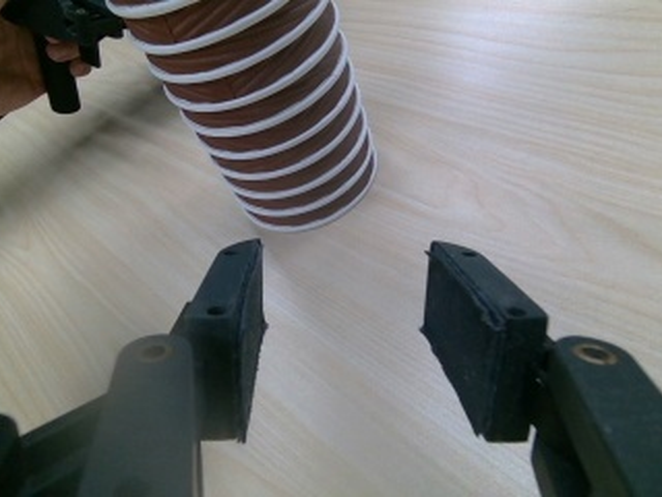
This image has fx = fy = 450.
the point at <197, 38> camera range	16.1 cm.
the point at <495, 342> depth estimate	7.6 cm.
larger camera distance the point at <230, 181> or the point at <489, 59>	The point at <489, 59>.
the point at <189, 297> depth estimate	24.7 cm.
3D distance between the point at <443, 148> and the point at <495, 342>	20.0 cm.
